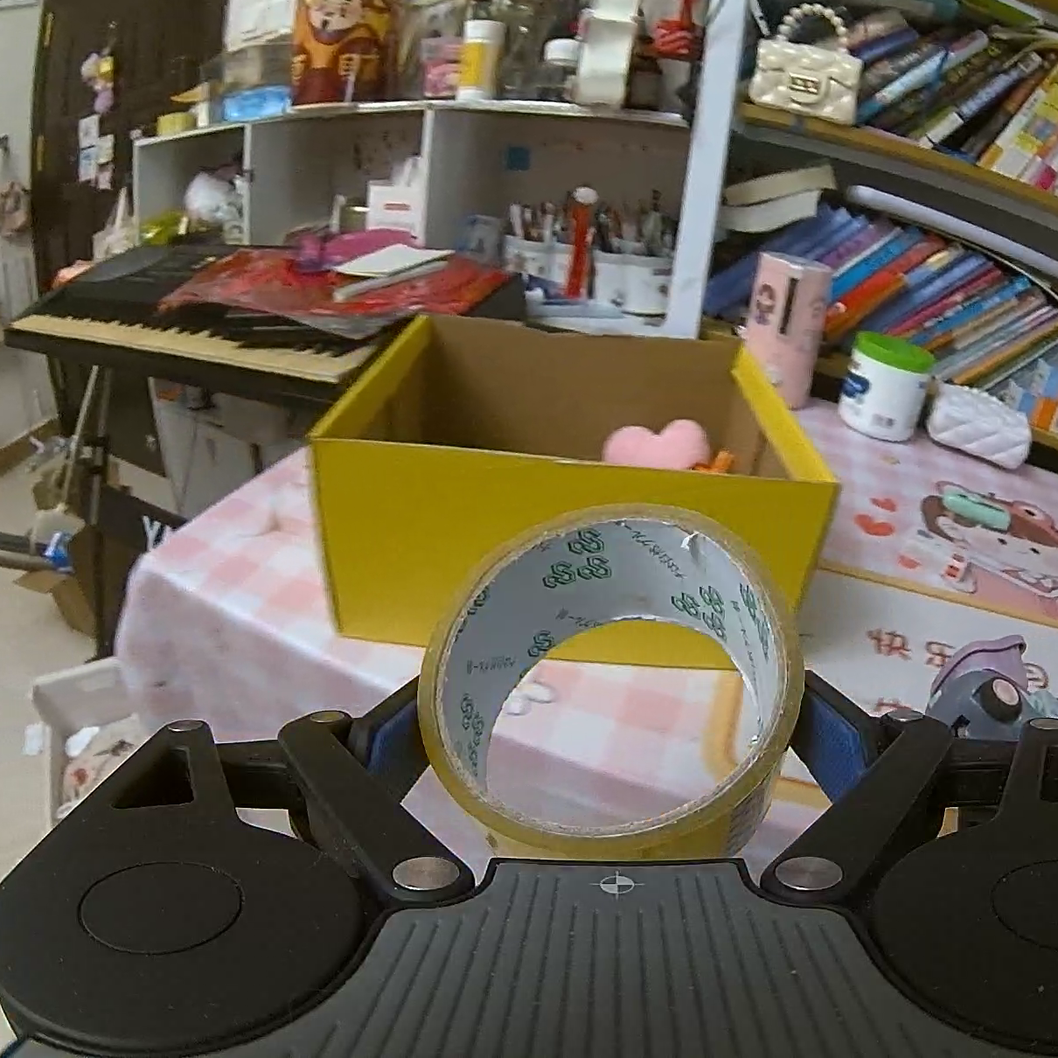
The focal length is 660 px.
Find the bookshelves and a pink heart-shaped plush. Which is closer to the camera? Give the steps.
Bookshelves: at (1012, 184), depth ≈ 57.7 cm
Pink heart-shaped plush: at (662, 444), depth ≈ 45.8 cm
Compare the depths: 45.8 < 57.7
Closer to the camera: pink heart-shaped plush
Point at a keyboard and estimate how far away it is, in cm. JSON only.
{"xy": [181, 333], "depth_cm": 68.5}
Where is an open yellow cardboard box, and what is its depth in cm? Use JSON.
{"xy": [461, 525], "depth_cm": 28.8}
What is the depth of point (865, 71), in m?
0.613
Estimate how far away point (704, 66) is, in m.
0.604
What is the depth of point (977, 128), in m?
0.620
